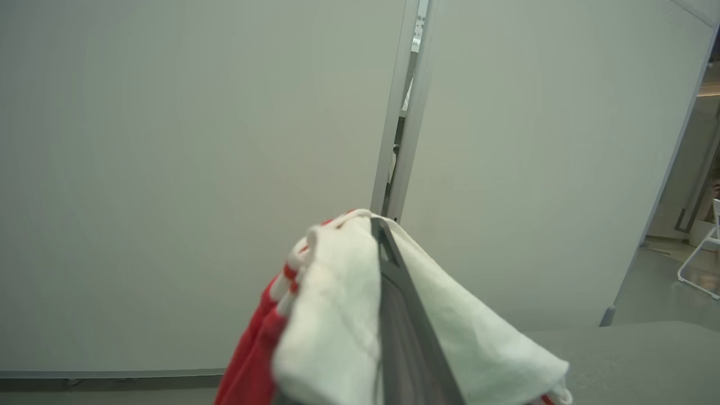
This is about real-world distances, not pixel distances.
Between the spot at pixel [480, 176] and the spot at pixel [606, 150], the distance is 44.0 centimeters.
Measured in 3D, the distance from the spot at pixel [112, 216] to the spot at pixel [103, 350] is 32.1 centimeters.
From where the picture was taken, the spot at pixel [112, 216] is about 53.5 centimeters away.
The spot at pixel [306, 78] appears at a camera distance of 56.3 centimeters.
From the viewpoint of this photo, the spot at pixel [480, 176] is 72.2 centimeters away.
From the camera's viewpoint, the farther of the spot at pixel [606, 150] and the spot at pixel [103, 350] is the spot at pixel [606, 150].
The camera is separated from the spot at pixel [304, 153] by 60.3 centimeters.
